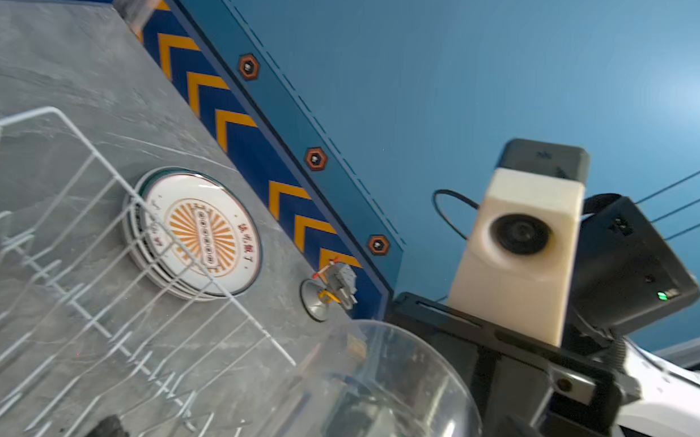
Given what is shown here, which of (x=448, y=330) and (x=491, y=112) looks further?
(x=491, y=112)

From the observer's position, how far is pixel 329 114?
2.227ft

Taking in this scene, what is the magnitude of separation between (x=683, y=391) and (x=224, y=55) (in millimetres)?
738

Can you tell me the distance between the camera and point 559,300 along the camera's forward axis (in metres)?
0.164

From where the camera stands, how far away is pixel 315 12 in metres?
0.624

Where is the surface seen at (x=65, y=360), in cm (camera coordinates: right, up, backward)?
(-26.4, -12.3, -32.5)

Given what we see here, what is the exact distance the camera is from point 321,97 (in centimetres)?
67.1

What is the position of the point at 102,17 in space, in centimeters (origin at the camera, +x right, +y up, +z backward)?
(-40.1, 30.4, -58.0)

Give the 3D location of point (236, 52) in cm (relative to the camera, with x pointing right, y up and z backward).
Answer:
(-20.8, 27.9, -67.2)

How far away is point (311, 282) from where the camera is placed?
0.685 meters

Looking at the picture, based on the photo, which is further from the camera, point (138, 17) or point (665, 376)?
point (138, 17)

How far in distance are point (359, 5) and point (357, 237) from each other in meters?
0.378

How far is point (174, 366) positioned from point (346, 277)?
306mm

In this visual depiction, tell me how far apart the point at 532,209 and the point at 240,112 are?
0.658 m

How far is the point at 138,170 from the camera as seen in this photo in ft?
1.629

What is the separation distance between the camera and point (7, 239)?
0.329 m

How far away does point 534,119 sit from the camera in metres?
0.618

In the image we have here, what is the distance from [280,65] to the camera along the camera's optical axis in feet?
2.180

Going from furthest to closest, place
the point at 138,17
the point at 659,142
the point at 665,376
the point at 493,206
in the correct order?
the point at 138,17
the point at 659,142
the point at 665,376
the point at 493,206

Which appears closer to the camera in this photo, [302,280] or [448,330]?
[448,330]

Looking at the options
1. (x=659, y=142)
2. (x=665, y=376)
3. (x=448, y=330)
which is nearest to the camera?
(x=448, y=330)

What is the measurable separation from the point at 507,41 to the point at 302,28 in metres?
0.318

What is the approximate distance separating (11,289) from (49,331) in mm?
48
